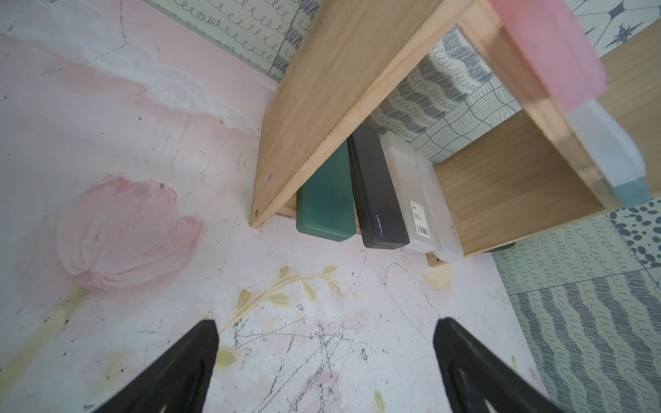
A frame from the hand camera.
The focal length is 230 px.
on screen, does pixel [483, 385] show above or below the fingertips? Pixel [483, 385] appears below the fingertips in the image.
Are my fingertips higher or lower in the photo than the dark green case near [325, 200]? The fingertips are lower in the photo.
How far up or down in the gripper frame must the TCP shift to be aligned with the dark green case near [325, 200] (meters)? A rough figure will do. Move 0.03 meters down.
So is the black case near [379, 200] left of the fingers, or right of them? That's right.
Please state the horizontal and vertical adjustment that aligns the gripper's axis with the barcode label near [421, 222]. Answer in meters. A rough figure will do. Move the gripper 0.15 meters right and 0.11 meters down.
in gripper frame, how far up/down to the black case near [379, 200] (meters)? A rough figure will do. The up/down offset of the black case near [379, 200] from the tool axis, in the tool frame, is 0.06 meters down.
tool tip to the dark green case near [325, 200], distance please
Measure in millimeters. About 179 millimeters.
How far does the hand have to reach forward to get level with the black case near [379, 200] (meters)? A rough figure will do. Roughly 0.23 meters ahead of the tips.
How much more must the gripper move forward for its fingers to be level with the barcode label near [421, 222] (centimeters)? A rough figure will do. It's 25 centimeters.
